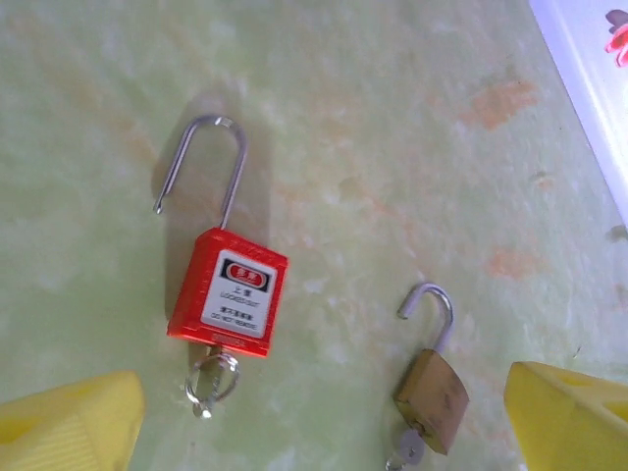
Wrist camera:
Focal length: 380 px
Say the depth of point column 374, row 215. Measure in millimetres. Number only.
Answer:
243
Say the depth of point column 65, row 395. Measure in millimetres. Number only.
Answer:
77
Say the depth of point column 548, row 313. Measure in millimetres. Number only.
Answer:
367
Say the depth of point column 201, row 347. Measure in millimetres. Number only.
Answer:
163
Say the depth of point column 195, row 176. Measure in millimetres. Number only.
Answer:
176
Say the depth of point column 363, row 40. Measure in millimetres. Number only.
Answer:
270
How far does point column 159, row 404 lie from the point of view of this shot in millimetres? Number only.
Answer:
149
